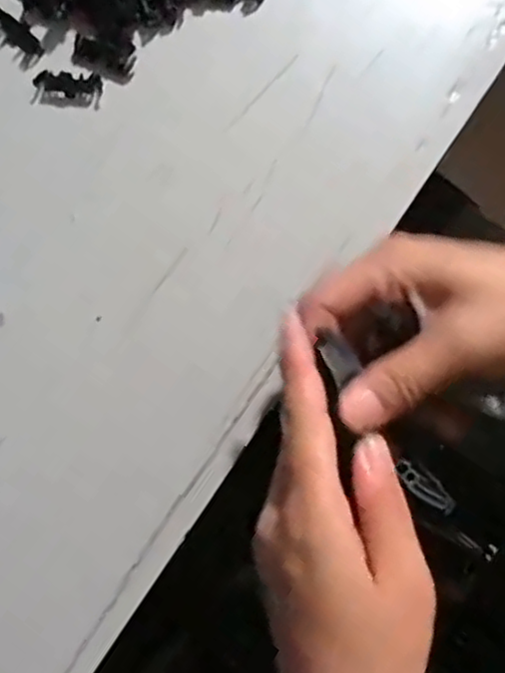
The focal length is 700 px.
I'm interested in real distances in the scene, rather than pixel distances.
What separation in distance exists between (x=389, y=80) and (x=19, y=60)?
197mm

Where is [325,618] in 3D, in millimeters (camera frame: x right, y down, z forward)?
(26, 98, 257)

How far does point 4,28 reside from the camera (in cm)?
36.5

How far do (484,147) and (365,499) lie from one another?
0.786 m

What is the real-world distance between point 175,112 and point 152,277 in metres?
0.088

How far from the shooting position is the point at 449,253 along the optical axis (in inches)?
11.07

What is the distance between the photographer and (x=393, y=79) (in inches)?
14.26

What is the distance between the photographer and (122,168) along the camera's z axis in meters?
0.359

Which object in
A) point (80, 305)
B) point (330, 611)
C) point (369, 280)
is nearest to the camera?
point (330, 611)

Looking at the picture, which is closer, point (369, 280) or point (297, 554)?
point (297, 554)

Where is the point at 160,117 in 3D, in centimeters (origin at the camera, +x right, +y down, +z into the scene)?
(-4.8, -11.5, 36.0)

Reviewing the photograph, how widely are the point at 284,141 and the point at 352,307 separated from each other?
12.1 centimetres

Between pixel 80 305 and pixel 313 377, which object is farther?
pixel 80 305

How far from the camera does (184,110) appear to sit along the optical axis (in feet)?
1.187

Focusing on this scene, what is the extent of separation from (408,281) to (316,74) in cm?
14.6

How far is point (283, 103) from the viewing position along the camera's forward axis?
0.364 m

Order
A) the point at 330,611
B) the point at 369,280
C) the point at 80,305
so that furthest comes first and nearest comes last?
1. the point at 80,305
2. the point at 369,280
3. the point at 330,611

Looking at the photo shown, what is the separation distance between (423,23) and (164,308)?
207 mm

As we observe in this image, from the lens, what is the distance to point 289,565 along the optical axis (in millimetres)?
258

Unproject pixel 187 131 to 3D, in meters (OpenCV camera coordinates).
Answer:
(-0.034, -0.108, 0.362)

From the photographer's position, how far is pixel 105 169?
358 millimetres

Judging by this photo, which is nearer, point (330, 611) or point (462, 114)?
point (330, 611)

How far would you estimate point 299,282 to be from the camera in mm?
355
